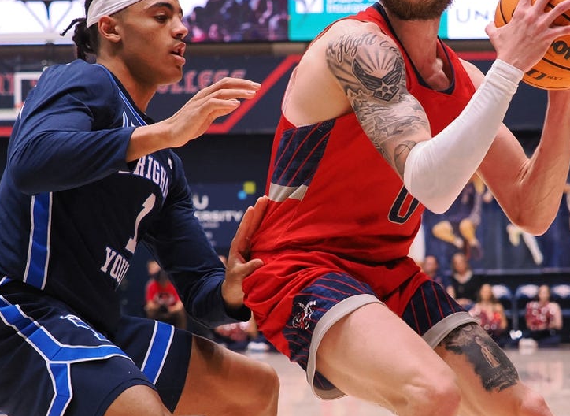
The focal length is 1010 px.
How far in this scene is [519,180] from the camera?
3462 mm

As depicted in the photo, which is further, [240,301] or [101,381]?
[240,301]

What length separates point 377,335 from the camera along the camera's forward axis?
9.35 feet

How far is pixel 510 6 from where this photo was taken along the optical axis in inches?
126

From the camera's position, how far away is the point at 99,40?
137 inches

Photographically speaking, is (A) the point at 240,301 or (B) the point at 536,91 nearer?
(A) the point at 240,301

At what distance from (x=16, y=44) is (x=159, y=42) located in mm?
10011

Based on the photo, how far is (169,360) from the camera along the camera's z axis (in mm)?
3324

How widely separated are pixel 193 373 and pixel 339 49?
116 centimetres

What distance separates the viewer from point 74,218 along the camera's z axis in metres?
3.13

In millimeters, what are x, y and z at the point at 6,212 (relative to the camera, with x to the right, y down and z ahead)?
(-857, 13, 3124)

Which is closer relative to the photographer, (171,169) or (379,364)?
(379,364)

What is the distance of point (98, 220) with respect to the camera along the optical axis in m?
3.17

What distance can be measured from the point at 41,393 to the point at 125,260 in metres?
0.58

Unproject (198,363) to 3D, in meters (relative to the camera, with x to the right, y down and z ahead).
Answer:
(-0.29, 0.51, 3.34)

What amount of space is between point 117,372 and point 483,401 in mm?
1103

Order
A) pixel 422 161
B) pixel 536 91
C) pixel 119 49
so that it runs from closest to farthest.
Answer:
1. pixel 422 161
2. pixel 119 49
3. pixel 536 91

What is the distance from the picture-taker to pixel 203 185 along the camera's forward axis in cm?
1579

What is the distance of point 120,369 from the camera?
9.42 feet

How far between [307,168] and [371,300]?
50 centimetres

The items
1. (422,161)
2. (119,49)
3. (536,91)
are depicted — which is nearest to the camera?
(422,161)

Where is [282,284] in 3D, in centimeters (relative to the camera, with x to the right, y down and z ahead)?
(-1, 24, 315)

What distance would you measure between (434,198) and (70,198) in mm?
1135
